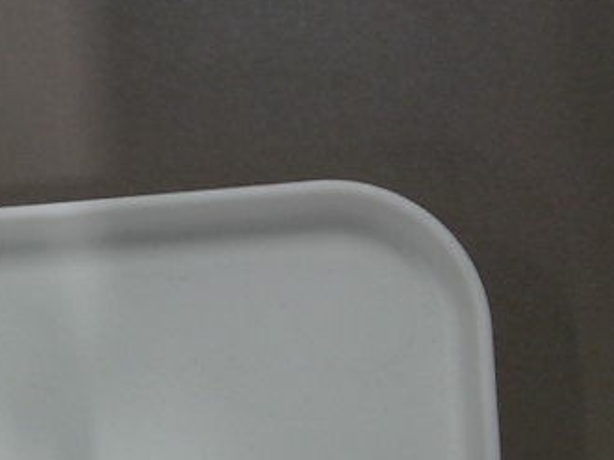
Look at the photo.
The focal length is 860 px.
The spot at (8, 38) has a depth from the camera of 22 cm.
As the crow flies, the spot at (505, 130) to the spot at (8, 38) is 13 cm.
From where the picture was taken, the spot at (490, 247) is about 21 cm away.
The spot at (307, 383) is at a depth of 21 cm.
The range from the camera to the spot at (488, 167) is 21 cm.
The camera sees the spot at (505, 130) at a depth of 21 cm.
